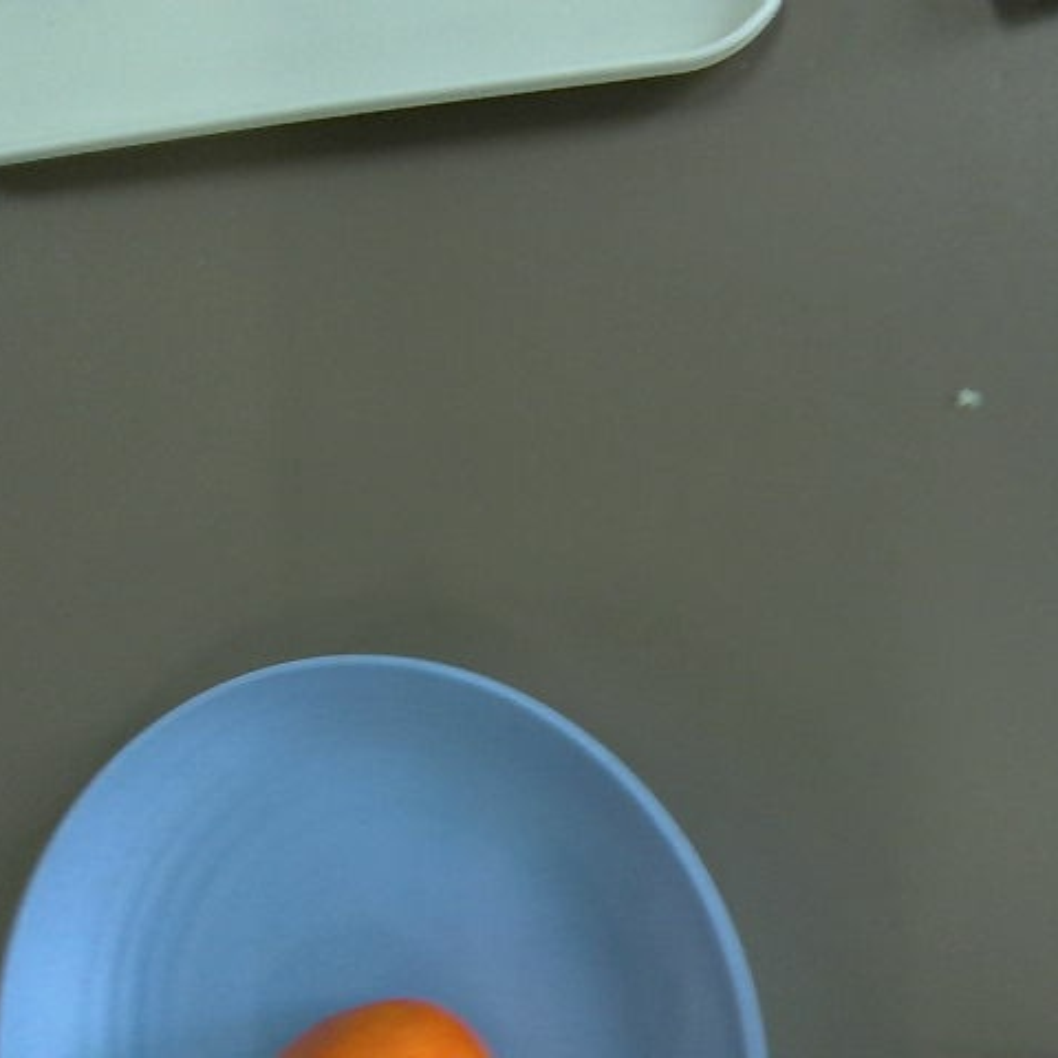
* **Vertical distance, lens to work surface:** 29.0 centimeters.
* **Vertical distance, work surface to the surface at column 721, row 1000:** 1.7 centimeters.
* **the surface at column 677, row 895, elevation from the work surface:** 1.6 centimeters.
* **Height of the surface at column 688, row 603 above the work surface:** 0.0 centimeters.
